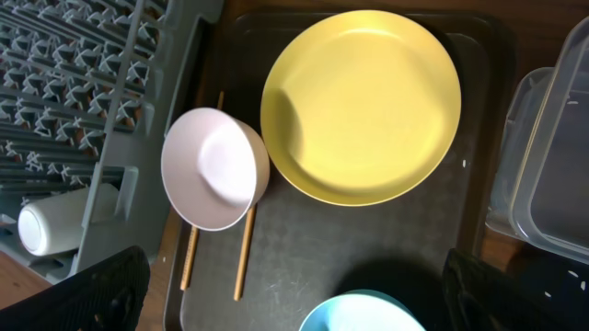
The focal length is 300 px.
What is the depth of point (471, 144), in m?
0.26
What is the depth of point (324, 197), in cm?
29.3
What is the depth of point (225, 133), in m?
0.33
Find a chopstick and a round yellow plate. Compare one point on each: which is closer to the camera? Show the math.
Chopstick: at (190, 252), depth: about 35.4 cm
Round yellow plate: at (361, 99), depth: about 29.5 cm
Depths: 29.5 < 35.4
Answer: round yellow plate
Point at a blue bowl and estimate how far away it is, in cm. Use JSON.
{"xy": [363, 309], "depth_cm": 27.2}
